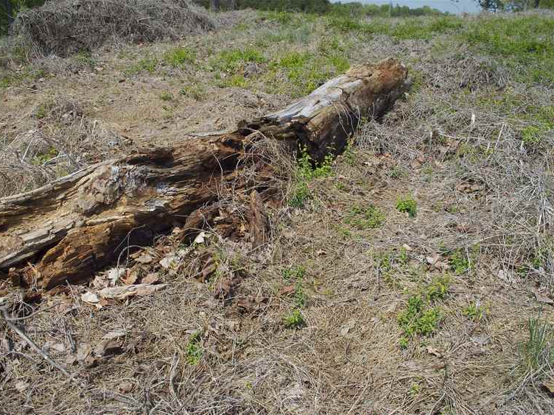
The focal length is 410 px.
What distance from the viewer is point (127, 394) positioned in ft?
7.62

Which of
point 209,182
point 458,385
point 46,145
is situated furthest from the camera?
point 46,145

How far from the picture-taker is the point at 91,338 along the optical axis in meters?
2.60

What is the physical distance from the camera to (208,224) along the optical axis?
3458 mm

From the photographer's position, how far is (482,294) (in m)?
2.94

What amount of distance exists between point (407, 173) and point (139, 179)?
2.86m

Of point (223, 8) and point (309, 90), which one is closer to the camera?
point (309, 90)

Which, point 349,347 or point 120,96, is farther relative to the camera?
point 120,96

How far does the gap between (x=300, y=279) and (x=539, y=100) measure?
172 inches

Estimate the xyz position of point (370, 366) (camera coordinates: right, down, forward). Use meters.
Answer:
(0.60, 1.01, 2.56)

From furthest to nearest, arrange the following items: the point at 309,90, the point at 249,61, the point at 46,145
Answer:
the point at 249,61, the point at 309,90, the point at 46,145

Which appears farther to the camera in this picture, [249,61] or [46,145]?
[249,61]

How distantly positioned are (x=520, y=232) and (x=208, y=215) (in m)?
2.61

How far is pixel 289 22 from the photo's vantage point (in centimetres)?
1057

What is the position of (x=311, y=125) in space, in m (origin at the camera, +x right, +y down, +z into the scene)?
(0.35, -0.84, 4.12)

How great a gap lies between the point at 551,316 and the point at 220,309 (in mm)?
2275

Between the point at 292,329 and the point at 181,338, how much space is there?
0.75 metres

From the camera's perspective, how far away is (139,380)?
94.0 inches

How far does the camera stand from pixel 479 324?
2.70 meters

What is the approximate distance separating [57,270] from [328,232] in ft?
7.09

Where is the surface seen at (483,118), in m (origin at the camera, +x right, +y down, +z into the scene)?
(2.50, -1.08, 4.87)

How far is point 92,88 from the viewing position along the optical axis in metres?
6.96

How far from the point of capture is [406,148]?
485cm
